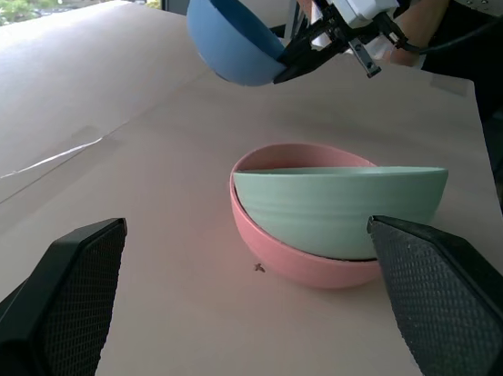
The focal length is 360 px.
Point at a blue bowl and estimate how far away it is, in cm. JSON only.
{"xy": [236, 45], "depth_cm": 35.1}
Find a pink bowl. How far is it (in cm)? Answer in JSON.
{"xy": [313, 271], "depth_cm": 22.0}
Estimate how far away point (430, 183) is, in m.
0.19
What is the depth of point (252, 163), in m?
0.28
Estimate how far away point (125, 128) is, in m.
0.41
